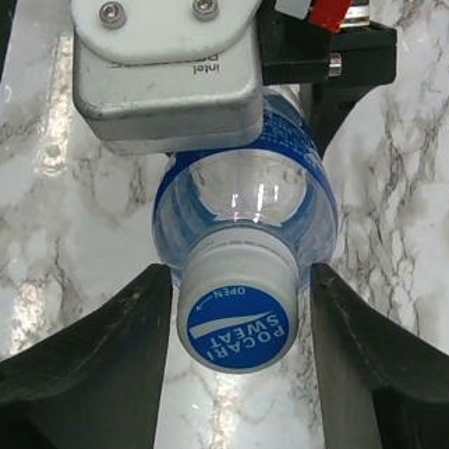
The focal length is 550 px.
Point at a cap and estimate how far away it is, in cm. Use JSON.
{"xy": [237, 306], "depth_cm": 12.7}
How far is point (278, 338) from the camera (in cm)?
13.1
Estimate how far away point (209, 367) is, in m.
0.134
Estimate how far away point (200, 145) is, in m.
0.135
